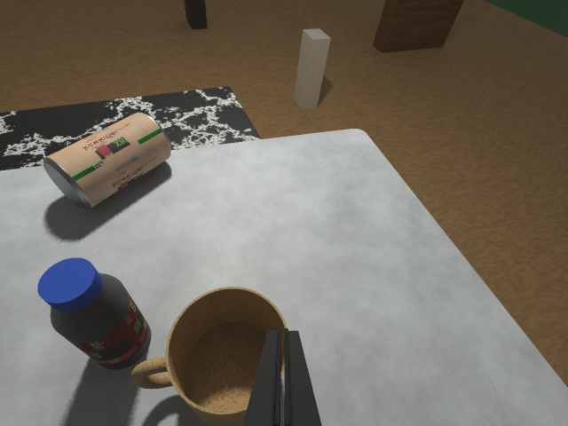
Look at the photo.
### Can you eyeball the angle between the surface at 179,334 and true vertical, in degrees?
0

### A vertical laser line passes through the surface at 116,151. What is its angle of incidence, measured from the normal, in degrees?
41

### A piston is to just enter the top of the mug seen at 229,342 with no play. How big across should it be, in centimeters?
7.9

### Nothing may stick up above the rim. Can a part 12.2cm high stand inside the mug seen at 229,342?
No

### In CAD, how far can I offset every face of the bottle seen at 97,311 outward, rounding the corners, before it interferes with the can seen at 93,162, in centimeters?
12.7

